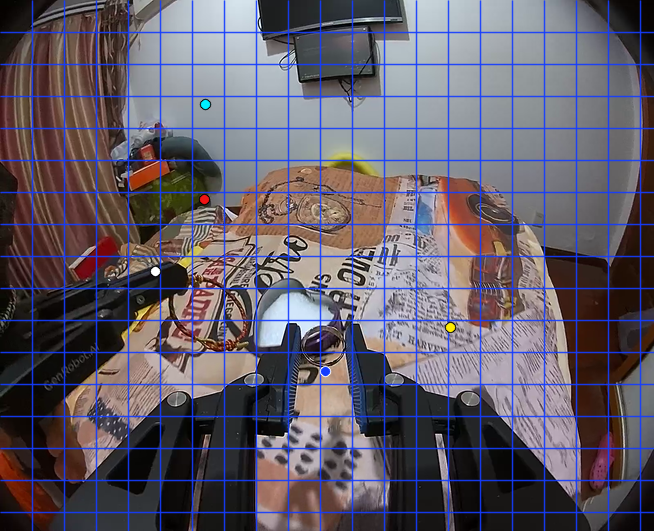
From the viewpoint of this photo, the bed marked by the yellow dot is 26.9 centimetres away.
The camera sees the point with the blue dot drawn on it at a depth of 22.6 centimetres.
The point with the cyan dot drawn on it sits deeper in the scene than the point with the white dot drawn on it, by 114.0 centimetres.
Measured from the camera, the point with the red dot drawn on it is 167.9 centimetres away.
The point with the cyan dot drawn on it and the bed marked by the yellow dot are 176.7 centimetres apart.
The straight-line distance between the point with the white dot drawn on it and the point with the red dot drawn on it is 179.5 centimetres.
